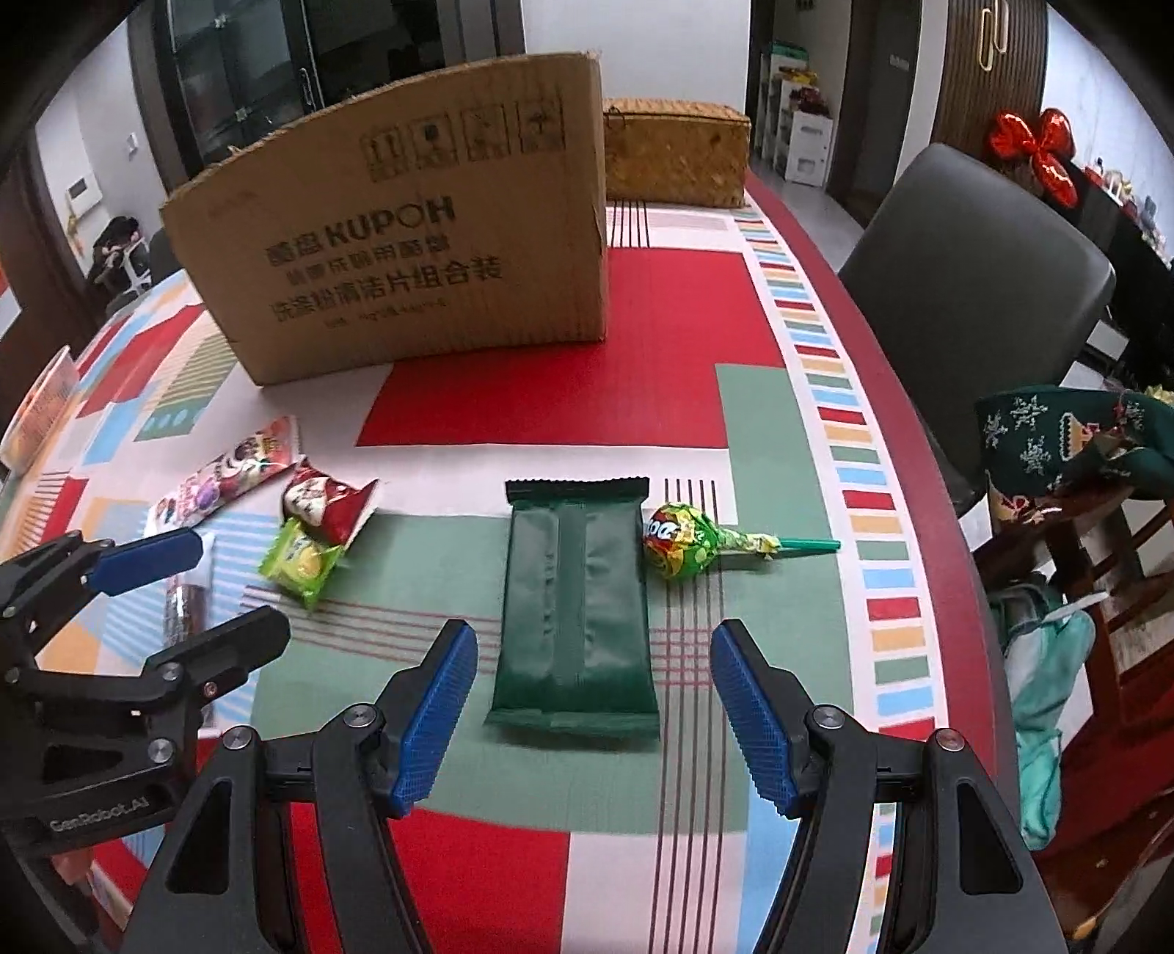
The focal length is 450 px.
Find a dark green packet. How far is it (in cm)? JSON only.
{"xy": [577, 610], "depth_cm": 14.2}
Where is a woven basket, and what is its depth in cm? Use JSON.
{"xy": [679, 151], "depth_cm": 30.2}
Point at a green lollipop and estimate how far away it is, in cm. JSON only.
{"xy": [683, 547], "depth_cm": 14.0}
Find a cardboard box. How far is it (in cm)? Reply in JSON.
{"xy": [412, 243], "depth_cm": 16.6}
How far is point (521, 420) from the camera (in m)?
0.200
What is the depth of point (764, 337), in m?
0.228
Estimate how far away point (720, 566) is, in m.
0.158
